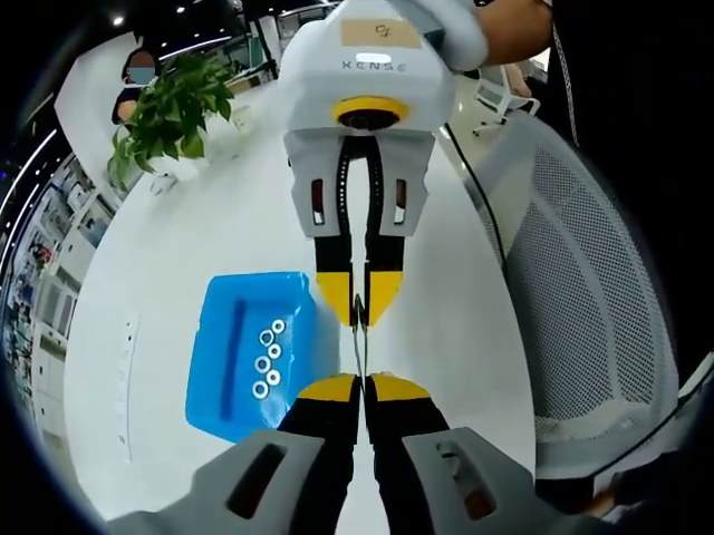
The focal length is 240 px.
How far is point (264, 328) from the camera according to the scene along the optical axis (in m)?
0.25

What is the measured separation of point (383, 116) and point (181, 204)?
0.57m

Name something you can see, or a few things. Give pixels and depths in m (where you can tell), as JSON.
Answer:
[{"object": "mesh office chair", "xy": [579, 290]}, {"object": "container", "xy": [229, 334], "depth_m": 0.238}, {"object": "tweezers", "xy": [358, 346], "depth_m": 0.229}]

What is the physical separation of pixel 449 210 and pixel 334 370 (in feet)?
0.85

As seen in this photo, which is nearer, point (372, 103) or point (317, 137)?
point (372, 103)

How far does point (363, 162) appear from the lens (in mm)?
401

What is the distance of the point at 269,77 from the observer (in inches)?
48.54

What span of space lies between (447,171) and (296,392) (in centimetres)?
38.8

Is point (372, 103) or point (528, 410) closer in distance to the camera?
point (372, 103)

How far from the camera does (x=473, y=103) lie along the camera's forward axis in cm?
224.1

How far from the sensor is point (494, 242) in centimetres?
31.7

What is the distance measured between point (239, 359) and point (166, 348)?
0.477 feet

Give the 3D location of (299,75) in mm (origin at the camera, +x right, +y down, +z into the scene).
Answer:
(-19, -59, 52)

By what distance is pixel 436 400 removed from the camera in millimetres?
190

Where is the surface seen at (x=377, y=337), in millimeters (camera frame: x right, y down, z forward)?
(16, 71, 232)

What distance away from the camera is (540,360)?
210mm

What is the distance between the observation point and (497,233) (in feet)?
1.04

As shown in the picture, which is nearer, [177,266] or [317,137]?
[317,137]
